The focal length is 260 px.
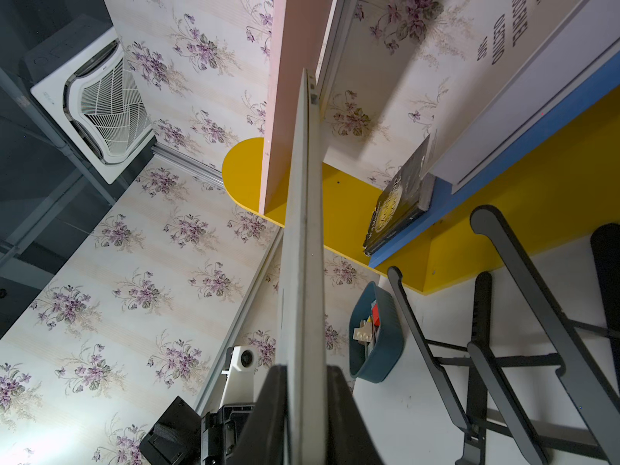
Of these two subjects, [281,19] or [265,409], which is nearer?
[265,409]

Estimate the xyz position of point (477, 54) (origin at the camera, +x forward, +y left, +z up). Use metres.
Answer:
(0.338, -0.212, 0.210)

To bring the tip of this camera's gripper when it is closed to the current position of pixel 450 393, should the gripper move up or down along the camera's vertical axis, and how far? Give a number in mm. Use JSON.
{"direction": "down", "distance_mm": 142}

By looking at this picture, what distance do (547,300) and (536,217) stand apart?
0.220 m

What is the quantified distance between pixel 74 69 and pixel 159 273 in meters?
1.816

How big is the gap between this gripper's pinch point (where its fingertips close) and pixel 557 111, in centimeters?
29.5

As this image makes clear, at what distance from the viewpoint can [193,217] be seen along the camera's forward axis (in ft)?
3.007

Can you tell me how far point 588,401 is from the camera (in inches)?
8.07

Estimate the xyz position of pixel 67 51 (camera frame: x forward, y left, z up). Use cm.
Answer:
(169.5, 165.2, 114.6)

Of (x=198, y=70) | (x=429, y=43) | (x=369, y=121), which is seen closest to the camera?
(x=429, y=43)

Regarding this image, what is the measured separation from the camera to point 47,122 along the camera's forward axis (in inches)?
65.00

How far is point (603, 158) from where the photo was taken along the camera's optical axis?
1.060 feet

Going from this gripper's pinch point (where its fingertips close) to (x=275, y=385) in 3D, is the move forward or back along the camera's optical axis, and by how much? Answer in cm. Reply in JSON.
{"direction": "back", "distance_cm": 2.3}

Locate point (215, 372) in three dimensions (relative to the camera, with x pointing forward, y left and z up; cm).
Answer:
(72.9, 26.8, -36.8)

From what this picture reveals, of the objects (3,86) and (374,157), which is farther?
(3,86)

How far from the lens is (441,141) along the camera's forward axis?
1.089 feet

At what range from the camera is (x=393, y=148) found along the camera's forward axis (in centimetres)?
62.6

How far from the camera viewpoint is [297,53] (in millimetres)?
324

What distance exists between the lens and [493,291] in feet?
1.341

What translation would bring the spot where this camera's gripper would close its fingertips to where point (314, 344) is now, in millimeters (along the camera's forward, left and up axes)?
(-26, -4, 22)

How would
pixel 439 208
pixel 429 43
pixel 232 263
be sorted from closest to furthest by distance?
pixel 439 208, pixel 429 43, pixel 232 263

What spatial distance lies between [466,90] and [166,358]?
89.3 centimetres

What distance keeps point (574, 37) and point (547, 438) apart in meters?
0.321

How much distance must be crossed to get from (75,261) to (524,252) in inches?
41.94

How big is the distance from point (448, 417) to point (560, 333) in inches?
10.14

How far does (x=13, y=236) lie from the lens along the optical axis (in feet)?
6.695

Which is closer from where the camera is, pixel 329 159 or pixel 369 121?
pixel 369 121
